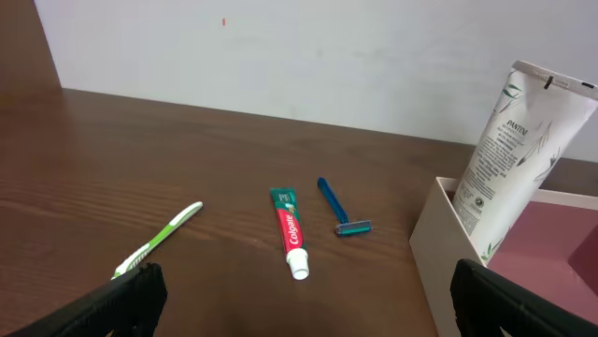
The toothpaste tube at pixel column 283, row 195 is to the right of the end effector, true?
no

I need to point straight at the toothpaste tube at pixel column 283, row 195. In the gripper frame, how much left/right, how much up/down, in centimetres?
left 2.3, then down 12.8

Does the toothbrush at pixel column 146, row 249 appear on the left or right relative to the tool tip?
left

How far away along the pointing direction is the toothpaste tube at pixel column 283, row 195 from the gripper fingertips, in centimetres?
26.4

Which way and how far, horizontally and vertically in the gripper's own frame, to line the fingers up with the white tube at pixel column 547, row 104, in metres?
right 0.169, then up 0.022

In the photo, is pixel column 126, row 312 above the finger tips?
no

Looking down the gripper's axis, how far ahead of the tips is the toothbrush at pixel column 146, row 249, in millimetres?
163

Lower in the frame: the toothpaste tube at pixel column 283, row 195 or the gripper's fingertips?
the gripper's fingertips

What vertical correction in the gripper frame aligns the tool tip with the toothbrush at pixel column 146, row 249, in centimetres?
down 13.0

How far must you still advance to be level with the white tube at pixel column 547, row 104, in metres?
0.134

